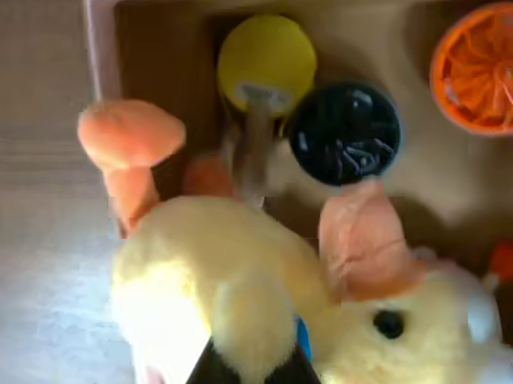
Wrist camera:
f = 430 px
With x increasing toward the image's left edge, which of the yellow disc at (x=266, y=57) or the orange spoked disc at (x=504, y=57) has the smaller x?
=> The orange spoked disc
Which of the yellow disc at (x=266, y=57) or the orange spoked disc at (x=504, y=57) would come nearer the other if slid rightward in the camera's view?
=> The yellow disc
